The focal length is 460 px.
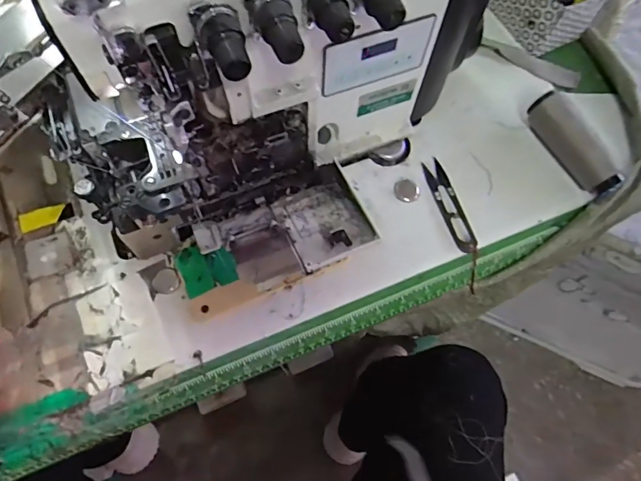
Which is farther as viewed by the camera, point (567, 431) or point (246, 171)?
point (567, 431)

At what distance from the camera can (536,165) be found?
0.469 m

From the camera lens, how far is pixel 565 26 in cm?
49.1

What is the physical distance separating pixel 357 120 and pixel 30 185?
1.041ft

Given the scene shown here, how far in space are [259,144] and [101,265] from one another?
0.179m

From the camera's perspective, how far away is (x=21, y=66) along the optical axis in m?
0.334

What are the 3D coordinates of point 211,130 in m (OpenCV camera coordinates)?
(-0.086, -0.086, 0.361)

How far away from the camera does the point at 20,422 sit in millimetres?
359

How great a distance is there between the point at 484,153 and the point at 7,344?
473 mm

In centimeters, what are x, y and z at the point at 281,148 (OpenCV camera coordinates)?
(-3.4, -8.0, 39.9)

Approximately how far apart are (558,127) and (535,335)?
2.865ft

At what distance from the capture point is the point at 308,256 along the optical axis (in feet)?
1.234

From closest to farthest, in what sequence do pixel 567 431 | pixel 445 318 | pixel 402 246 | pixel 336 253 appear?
pixel 336 253
pixel 402 246
pixel 445 318
pixel 567 431

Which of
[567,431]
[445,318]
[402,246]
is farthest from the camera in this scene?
[567,431]

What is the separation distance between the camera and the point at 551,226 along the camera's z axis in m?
0.453

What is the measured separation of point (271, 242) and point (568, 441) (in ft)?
3.748

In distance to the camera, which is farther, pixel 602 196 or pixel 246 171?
pixel 602 196

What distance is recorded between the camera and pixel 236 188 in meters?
0.424

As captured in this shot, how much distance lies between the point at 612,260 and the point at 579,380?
1.687 feet

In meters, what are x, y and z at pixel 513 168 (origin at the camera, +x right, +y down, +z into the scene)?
(0.197, -0.074, 0.465)

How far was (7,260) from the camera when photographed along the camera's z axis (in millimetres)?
405

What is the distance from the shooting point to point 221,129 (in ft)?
1.190
